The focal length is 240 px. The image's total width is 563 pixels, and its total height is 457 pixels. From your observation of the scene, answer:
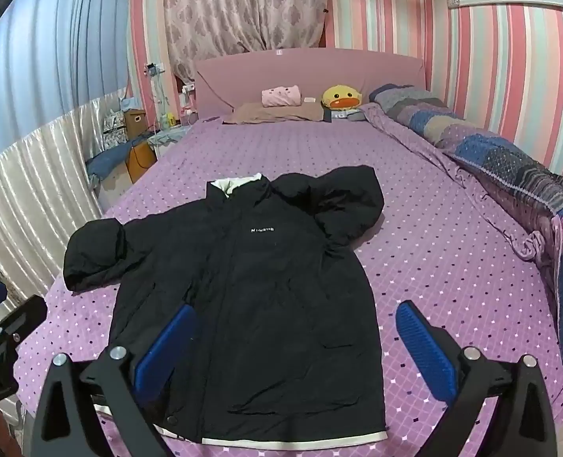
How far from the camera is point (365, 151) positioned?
1.048 meters

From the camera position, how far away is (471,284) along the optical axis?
0.411 m

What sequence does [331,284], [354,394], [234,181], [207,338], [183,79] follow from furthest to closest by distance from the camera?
[183,79], [234,181], [331,284], [207,338], [354,394]

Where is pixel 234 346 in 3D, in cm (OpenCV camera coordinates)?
(-7.0, 17.3, 32.4)

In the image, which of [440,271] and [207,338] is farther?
[440,271]

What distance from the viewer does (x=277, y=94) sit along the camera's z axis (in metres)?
1.628

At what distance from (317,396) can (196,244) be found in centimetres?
42.3

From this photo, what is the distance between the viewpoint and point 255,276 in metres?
0.448

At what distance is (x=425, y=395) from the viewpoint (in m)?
0.262

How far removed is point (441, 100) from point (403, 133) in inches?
32.71

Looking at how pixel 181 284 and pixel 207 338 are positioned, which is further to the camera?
pixel 181 284

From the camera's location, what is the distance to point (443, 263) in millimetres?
476

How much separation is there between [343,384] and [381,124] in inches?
57.41

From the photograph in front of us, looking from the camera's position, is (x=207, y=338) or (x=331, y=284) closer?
(x=207, y=338)

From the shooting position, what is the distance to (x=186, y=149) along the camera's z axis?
49.13 inches

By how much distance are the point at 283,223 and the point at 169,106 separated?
2.111 m

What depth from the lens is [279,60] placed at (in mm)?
1612

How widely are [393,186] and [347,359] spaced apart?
2.125ft

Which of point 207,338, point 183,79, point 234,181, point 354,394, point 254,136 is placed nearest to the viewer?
point 354,394

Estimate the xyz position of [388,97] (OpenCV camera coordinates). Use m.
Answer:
(0.746, -0.937, 1.438)

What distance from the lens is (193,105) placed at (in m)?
1.918

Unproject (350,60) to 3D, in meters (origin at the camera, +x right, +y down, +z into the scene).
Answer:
(0.535, -1.353, 1.560)

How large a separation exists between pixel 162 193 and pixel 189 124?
53.50 inches
